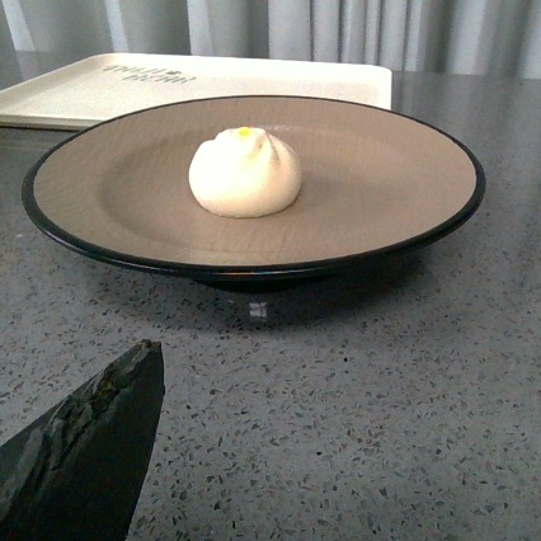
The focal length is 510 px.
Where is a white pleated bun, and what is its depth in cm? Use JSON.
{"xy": [247, 174], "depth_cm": 24.5}
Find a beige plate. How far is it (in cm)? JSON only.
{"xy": [380, 174], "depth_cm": 29.6}
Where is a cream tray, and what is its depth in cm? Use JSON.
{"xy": [102, 86], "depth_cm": 57.3}
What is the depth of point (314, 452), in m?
0.17
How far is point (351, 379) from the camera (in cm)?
19.6
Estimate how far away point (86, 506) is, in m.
0.07
